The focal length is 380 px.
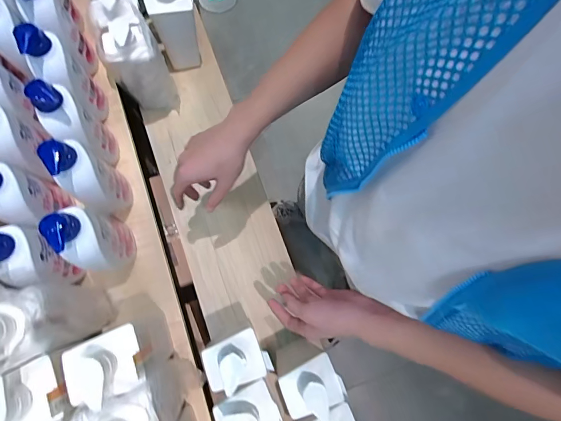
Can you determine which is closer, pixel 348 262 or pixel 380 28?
pixel 380 28

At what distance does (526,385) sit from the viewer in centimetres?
40.4

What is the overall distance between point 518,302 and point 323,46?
0.333 meters

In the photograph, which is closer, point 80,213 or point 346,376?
point 80,213

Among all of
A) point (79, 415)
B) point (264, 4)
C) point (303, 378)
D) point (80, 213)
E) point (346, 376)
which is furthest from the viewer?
point (264, 4)

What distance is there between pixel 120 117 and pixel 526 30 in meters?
0.661

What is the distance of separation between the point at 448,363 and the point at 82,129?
1.821 feet

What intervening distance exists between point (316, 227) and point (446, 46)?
38.3 cm

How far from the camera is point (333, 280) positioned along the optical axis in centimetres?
143.1

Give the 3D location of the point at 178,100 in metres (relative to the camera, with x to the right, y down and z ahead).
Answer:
(-0.228, -0.246, 0.823)

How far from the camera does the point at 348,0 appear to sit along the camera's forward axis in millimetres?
425

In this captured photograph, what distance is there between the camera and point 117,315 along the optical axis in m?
0.642

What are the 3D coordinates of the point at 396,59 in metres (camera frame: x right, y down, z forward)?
(0.082, -0.107, 0.265)

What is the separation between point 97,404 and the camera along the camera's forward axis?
0.398m

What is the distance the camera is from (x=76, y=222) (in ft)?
1.556

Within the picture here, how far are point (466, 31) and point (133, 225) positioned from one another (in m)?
0.587

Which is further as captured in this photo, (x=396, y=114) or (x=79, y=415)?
(x=79, y=415)

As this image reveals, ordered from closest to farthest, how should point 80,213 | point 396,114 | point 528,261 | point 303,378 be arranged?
point 528,261
point 396,114
point 80,213
point 303,378

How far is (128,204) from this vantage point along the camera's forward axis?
2.095 feet

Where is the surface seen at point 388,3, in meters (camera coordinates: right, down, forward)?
(0.078, -0.151, 0.268)

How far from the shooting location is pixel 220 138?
51.1 cm

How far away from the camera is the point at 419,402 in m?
1.485

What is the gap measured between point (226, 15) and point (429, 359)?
1.647 metres
